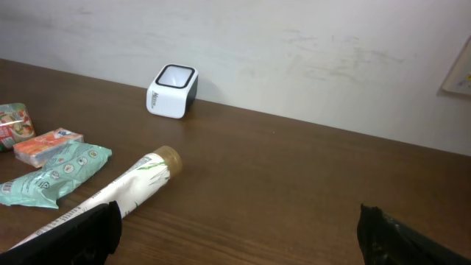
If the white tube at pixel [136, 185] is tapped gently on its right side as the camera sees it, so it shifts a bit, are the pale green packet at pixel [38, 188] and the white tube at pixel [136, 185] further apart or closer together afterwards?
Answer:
closer together
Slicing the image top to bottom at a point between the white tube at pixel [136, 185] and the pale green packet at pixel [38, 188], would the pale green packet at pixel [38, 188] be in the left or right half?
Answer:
left
